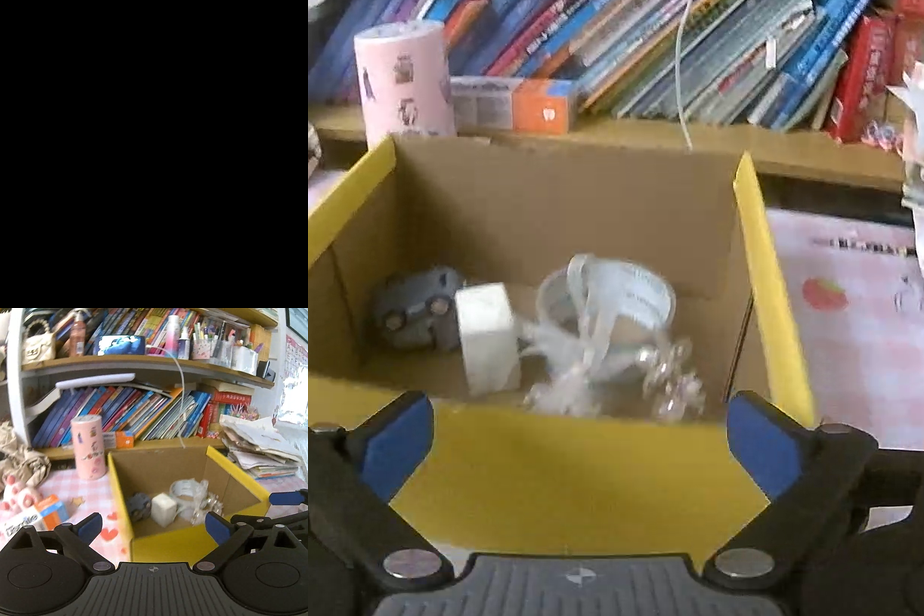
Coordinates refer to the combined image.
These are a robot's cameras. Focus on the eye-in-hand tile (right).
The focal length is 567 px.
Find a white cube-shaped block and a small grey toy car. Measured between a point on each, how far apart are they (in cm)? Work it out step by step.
White cube-shaped block: pixel (487, 337), depth ≈ 30.4 cm
Small grey toy car: pixel (415, 311), depth ≈ 32.9 cm
Offset across the image ≈ 4.9 cm
Depth offset = 32.9 − 30.4 = 2.5 cm
Total distance = √(offset across the image² + depth offset²) = √(4.9² + 2.5²) = 5.5 cm
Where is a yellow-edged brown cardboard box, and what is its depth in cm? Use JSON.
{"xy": [756, 231], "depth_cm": 27.5}
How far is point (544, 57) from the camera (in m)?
0.565
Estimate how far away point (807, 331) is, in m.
0.375
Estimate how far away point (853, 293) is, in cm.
40.9
